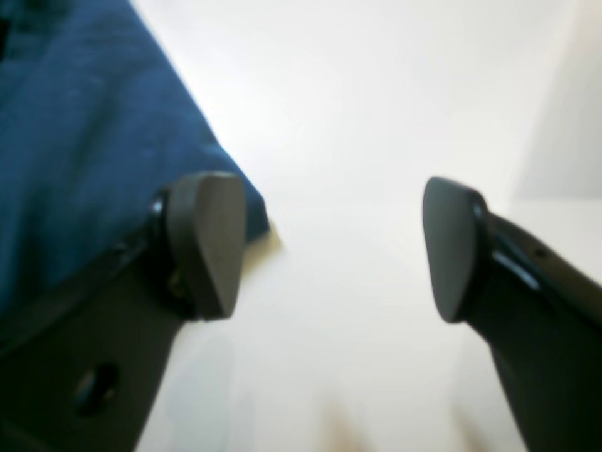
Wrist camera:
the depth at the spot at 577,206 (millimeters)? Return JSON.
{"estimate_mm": 256}
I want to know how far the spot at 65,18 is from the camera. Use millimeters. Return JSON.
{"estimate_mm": 269}
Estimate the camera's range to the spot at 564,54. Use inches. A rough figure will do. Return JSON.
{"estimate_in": 12}
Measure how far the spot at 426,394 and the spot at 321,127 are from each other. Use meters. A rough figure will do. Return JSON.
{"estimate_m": 0.20}
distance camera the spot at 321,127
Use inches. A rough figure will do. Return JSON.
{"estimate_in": 10}
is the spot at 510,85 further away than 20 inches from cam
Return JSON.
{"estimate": false}
